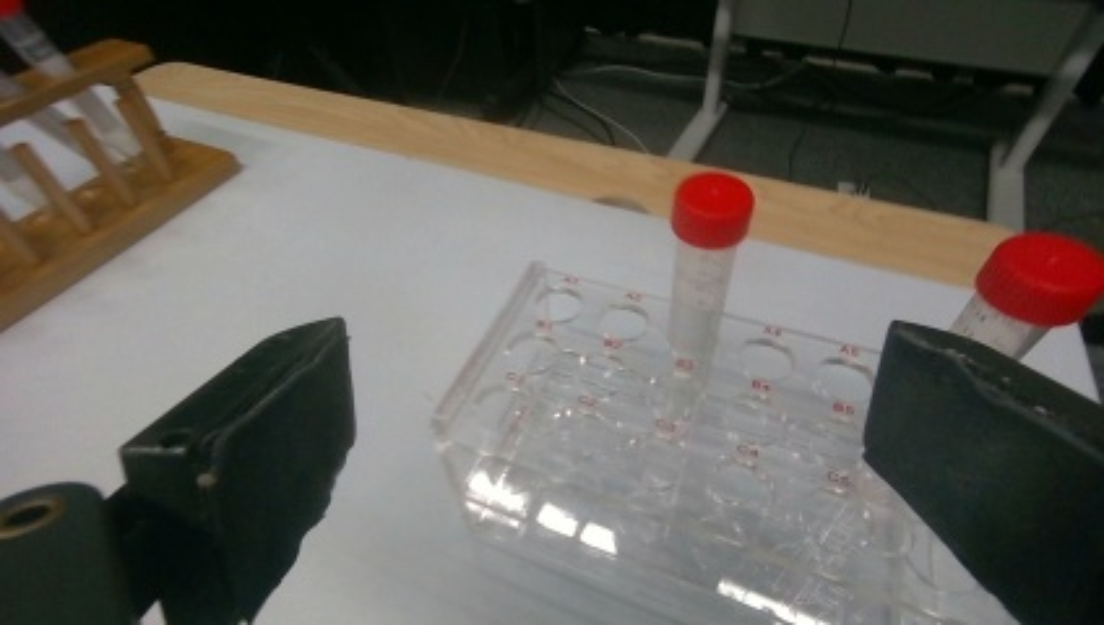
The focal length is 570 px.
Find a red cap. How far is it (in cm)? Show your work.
Pixel: (714, 201)
Edges: (676, 201), (749, 219)
Span in pixels = sqrt((749 - 676)^2 + (219 - 201)^2) = 75 px
Actual span: about 1.9 cm
Distance = focal length * actual span / span in pixels = 570 * 1.9 / 75 = 14.4 cm
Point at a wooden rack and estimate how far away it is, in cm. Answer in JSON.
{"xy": [71, 235], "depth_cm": 33.5}
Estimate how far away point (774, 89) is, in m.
1.760
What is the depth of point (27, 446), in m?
0.254
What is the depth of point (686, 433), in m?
0.167
